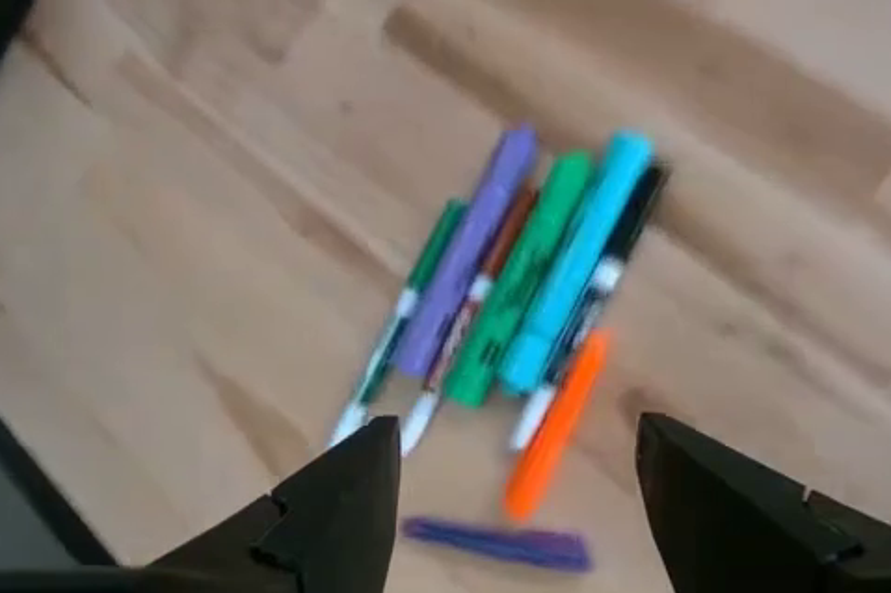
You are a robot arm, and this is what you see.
Q: Turn the image a quarter turn anticlockwise: which of the green marker at pixel (x=471, y=374) or the purple marker at pixel (x=508, y=168) is then nearer the right-hand edge?
A: the green marker
Q: If the blue marker at pixel (x=629, y=151) were moved across to the opposite side of the gripper, which way would it go in the image, right or left?
A: left
Q: If I drag the green marker at pixel (x=471, y=374) straight toward the blue marker at pixel (x=629, y=151), which way does it move in the image, right or left?
A: right
Q: If a banner gradually covered the image from the bottom up, which of the green marker at pixel (x=471, y=374) or the purple marker at pixel (x=508, y=168) would be hidden first?
A: the green marker
